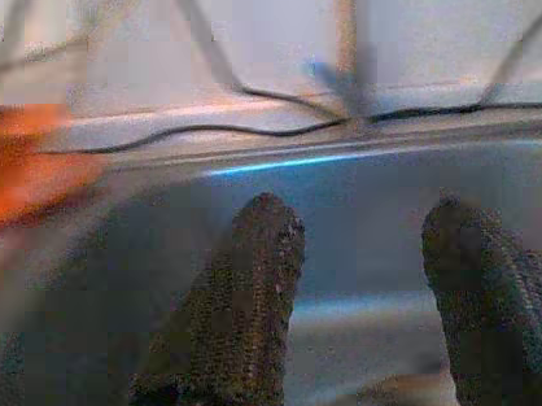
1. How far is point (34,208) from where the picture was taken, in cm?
39.7 cm
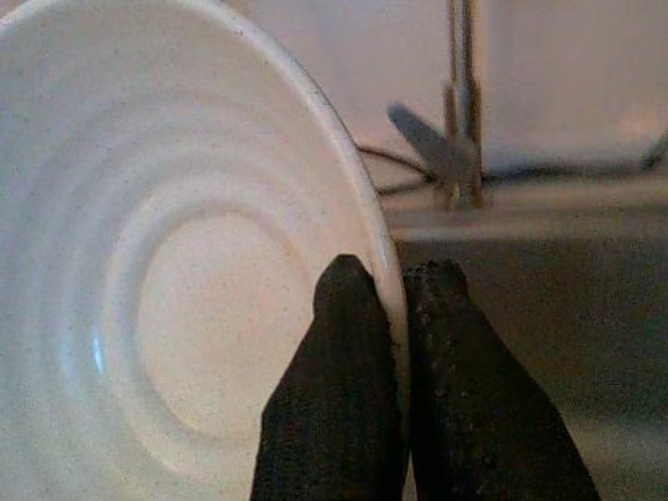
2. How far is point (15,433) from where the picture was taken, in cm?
16.2 cm
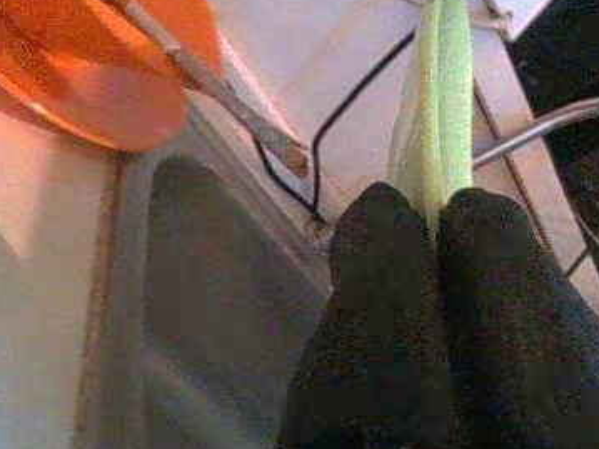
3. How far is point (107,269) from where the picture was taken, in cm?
28.5 cm
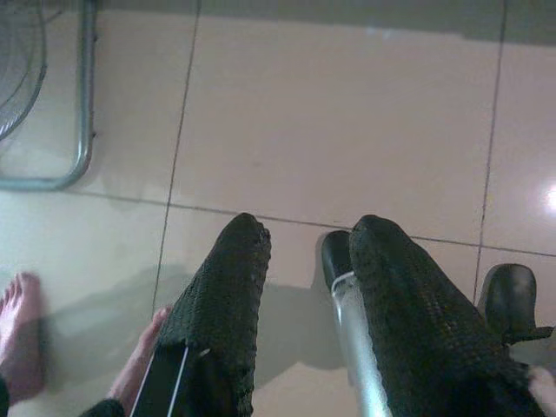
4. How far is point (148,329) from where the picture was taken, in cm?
64.5 cm
